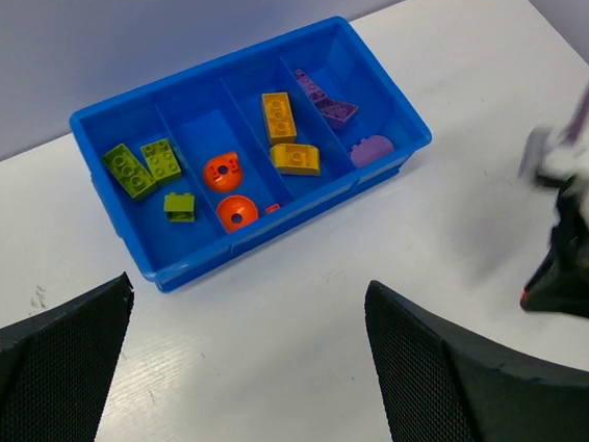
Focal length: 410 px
Would you say the olive-green plastic brick @ column 123, row 164 is wider than 7 centimetres?
1: No 2: Yes
1: No
Does the yellow brick @ column 280, row 125 measure over 6 centimetres across?
1: Yes 2: No
2: No
To bring the yellow brick @ column 280, row 125 to the olive-green plastic brick @ column 123, row 164, should the robot move it toward the left or the right side of the image?
1: right 2: left
2: left
